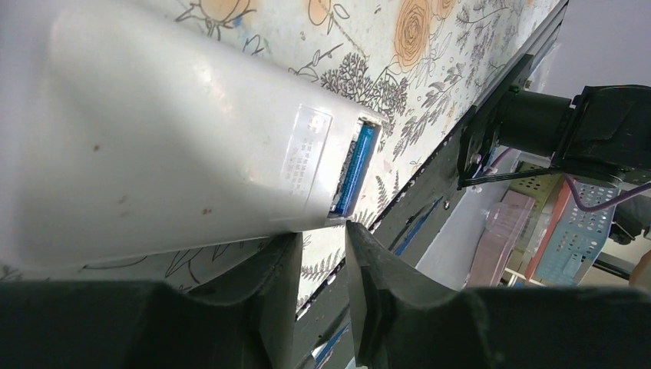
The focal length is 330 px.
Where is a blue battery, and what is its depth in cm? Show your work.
Pixel: (355, 169)
Edges: (341, 215), (370, 127)
Apparent size = √((370 - 341)² + (215 - 127)²) = 93 px
Physical size ≈ 4.2 cm
Distance = focal length · physical size / apparent size = 330 · 4.2 / 93 = 14.9 cm
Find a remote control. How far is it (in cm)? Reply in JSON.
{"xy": [153, 138], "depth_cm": 7.0}
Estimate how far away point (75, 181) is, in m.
0.062
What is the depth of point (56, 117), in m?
0.056
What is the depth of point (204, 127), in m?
0.078
